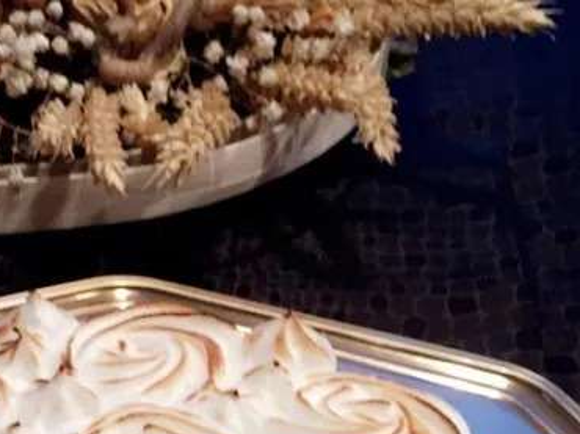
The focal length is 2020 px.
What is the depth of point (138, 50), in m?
0.862
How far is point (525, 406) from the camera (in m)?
0.745
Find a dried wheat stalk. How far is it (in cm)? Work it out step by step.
Position in the image: (340, 97)
Edge pixels: (270, 66), (395, 122)
Size in the image = √((395 − 270)² + (122 − 66)²) = 137 px
Actual size ≈ 5.8 cm
Distance = focal length × actual size / size in the image = 2020 × 5.8 / 137 = 85.5 cm
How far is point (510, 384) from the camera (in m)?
0.750
